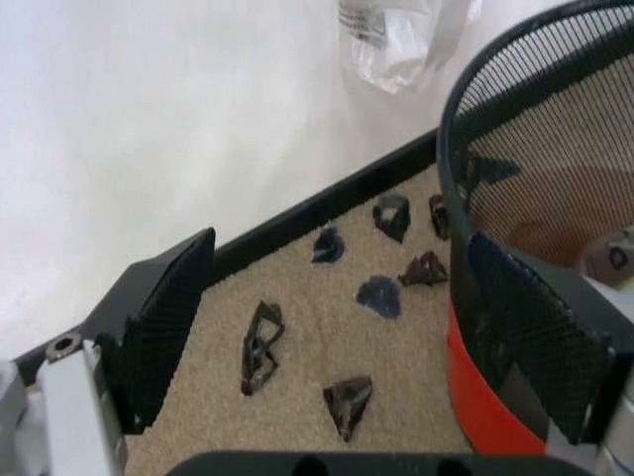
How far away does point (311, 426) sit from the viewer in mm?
396

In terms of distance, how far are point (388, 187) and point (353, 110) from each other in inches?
5.24

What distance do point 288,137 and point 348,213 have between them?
0.152m

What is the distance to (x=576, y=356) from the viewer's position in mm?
76

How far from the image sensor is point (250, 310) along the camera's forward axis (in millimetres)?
498

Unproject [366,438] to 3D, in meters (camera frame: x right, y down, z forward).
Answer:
(0.058, 0.175, 0.376)

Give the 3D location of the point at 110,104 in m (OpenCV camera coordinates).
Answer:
(-0.229, -0.112, 0.353)

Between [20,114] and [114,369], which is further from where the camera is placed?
[20,114]

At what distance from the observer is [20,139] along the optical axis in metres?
0.344

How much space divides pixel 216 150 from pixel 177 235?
0.399 ft

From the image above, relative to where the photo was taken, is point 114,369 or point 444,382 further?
point 444,382

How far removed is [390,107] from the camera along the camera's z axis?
1.549ft

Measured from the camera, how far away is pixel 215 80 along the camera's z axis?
0.375 metres

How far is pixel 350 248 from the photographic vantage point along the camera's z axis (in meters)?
0.511

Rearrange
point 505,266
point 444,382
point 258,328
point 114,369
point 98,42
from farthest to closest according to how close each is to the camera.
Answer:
1. point 258,328
2. point 444,382
3. point 98,42
4. point 505,266
5. point 114,369

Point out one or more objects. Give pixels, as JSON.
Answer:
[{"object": "mesh bin", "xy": [535, 128]}]

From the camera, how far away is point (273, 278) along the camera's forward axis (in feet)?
1.696

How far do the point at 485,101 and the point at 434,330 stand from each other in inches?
9.48
